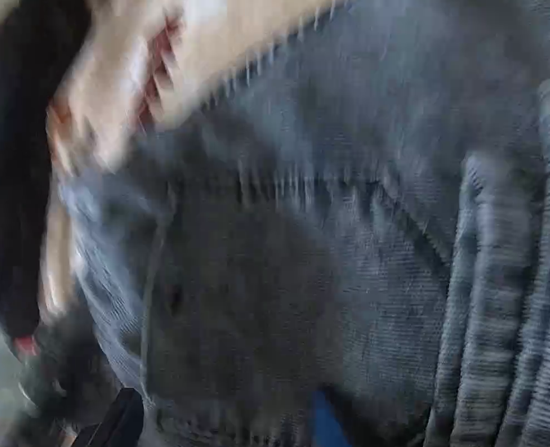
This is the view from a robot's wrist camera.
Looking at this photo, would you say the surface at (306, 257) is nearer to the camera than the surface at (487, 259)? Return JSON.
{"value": false}
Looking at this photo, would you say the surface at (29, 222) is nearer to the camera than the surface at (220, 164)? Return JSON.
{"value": false}
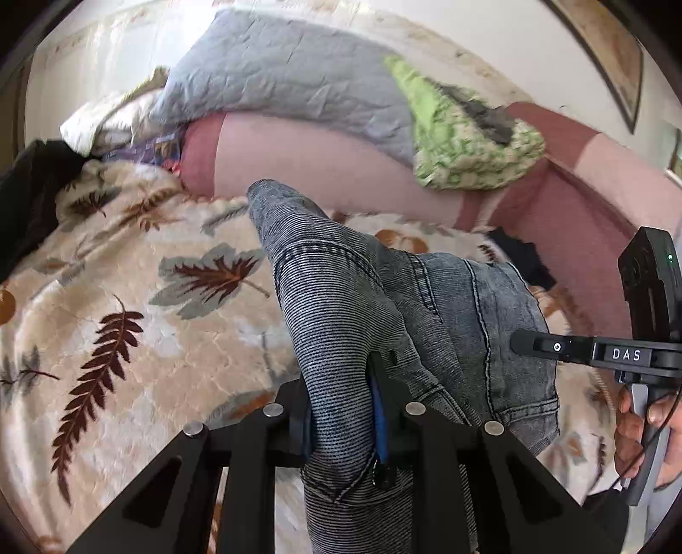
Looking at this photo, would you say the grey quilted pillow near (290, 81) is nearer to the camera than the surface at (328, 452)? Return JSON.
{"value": false}
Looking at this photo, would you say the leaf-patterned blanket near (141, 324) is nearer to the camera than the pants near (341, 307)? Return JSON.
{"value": false}
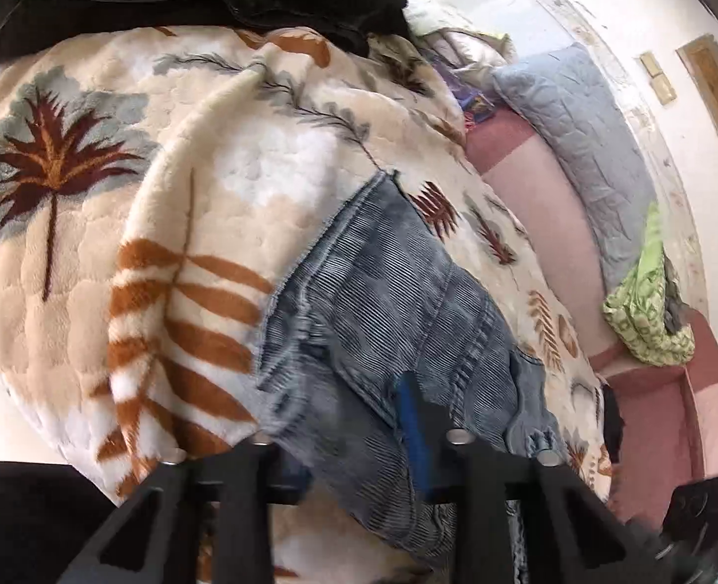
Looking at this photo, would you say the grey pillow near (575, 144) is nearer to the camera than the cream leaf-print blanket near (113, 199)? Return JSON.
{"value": false}
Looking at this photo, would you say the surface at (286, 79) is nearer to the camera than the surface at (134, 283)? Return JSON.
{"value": false}
